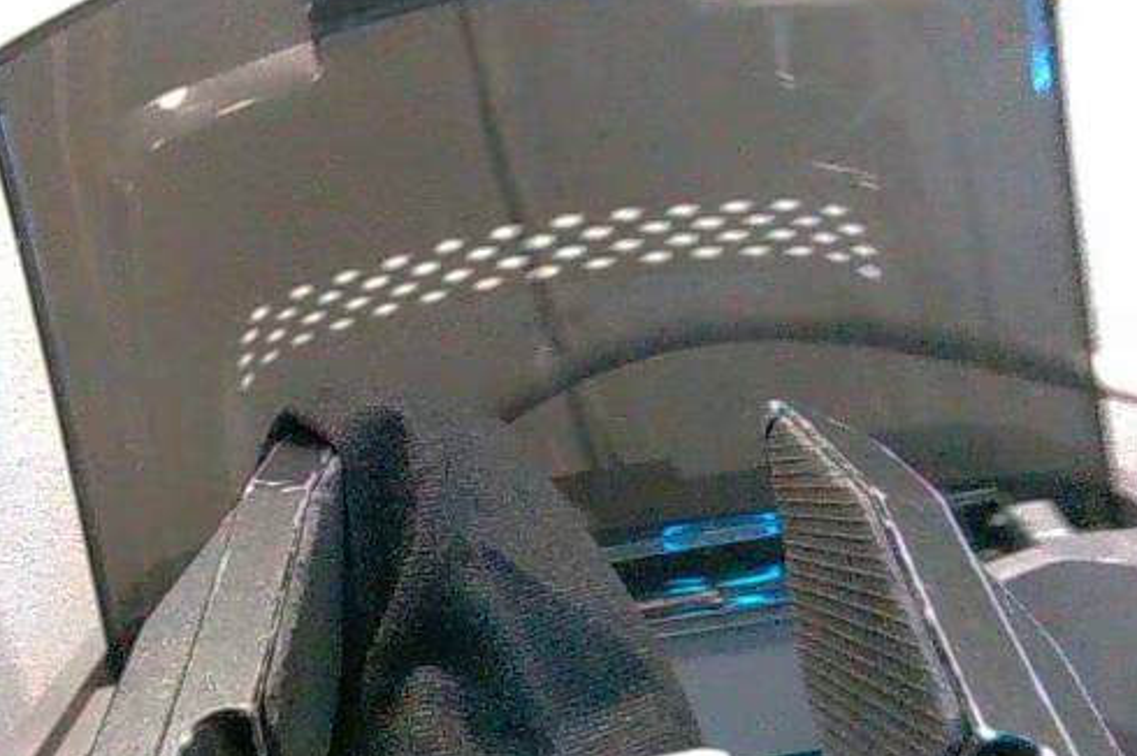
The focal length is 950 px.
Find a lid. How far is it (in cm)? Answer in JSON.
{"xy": [623, 147], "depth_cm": 36.4}
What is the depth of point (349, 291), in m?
0.380
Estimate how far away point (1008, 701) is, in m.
0.063
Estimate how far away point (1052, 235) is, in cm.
36.5
